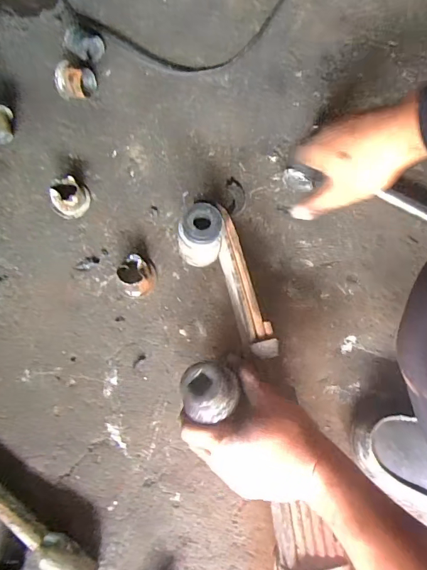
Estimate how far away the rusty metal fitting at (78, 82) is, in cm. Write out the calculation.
Endpoints: (54, 79), (96, 79)
Physical size ≈ 6.6 cm
Size in pixels = 96 − 54 = 42 px
Focal length ≈ 400 px
Distance = focal length × physical size ÷ size in pixels = 400 × 6.6 ÷ 42 = 62.9 cm
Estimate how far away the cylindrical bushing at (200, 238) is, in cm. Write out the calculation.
Endpoints: (200, 202), (200, 267)
Physical size ≈ 8.5 cm
Size in pixels = 267 − 202 = 65 px
Distance = focal length × physical size ÷ size in pixels = 400 × 8.5 ÷ 65 = 52.3 cm
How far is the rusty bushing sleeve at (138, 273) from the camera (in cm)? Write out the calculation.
Endpoints: (136, 253), (136, 298)
Physical size ≈ 5.9 cm
Size in pixels = 298 − 253 = 45 px
Distance = focal length × physical size ÷ size in pixels = 400 × 5.9 ÷ 45 = 52.4 cm
